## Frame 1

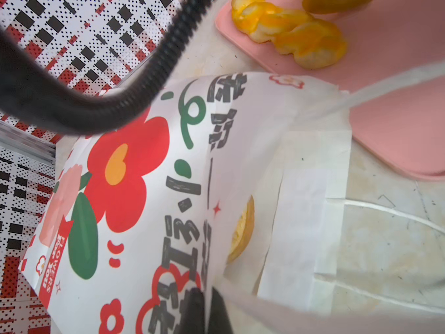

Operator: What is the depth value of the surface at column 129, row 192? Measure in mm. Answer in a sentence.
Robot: As far as I can tell, the surface at column 129, row 192 is 169 mm from the camera.
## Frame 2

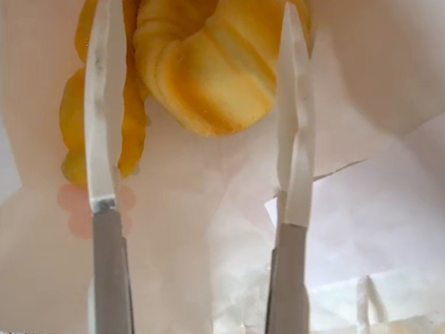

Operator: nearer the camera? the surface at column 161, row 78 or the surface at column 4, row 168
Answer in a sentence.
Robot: Of the surface at column 4, row 168 and the surface at column 161, row 78, the one nearer the lens is the surface at column 4, row 168.
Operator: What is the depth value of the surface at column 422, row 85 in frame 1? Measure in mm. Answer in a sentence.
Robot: The camera depth at the surface at column 422, row 85 in frame 1 is 224 mm.
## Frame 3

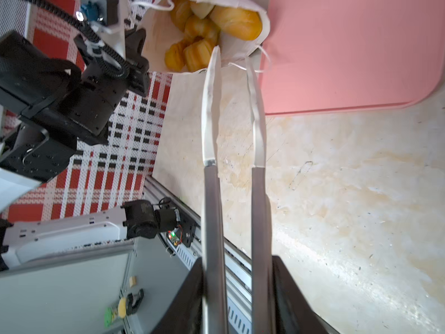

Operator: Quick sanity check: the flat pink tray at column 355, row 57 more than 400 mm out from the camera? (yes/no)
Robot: No.
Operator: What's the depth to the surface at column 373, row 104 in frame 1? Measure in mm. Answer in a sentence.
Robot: The distance from the camera to the surface at column 373, row 104 in frame 1 is 235 mm.
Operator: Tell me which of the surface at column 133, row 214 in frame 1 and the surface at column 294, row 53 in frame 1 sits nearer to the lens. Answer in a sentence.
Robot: The nearer to the camera, of the surface at column 133, row 214 in frame 1 and the surface at column 294, row 53 in frame 1, is the surface at column 133, row 214 in frame 1.
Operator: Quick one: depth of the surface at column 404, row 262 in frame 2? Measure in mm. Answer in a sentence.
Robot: The estimated depth of the surface at column 404, row 262 in frame 2 from the camera is 151 mm.
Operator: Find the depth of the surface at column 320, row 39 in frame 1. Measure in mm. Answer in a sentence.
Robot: Along the camera's viewing axis, the surface at column 320, row 39 in frame 1 is 261 mm out.
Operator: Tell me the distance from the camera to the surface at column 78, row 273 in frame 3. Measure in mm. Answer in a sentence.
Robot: Looking through the camera, the surface at column 78, row 273 in frame 3 is about 757 mm away.
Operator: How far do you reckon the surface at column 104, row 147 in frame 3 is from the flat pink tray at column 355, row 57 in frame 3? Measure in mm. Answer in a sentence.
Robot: The direct distance between the surface at column 104, row 147 in frame 3 and the flat pink tray at column 355, row 57 in frame 3 works out to 771 mm.
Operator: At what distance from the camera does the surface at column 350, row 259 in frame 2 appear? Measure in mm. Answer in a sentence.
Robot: The camera depth at the surface at column 350, row 259 in frame 2 is 170 mm.
